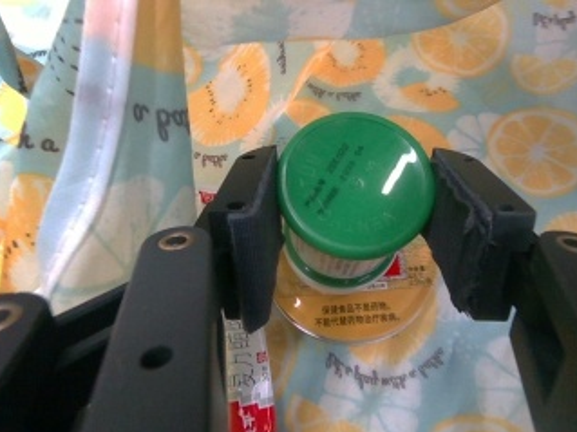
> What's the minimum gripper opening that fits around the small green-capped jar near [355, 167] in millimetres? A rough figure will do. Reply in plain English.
I'd say 34 mm.
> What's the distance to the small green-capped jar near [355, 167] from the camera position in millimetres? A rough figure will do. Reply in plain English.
It's roughly 91 mm from the lens.
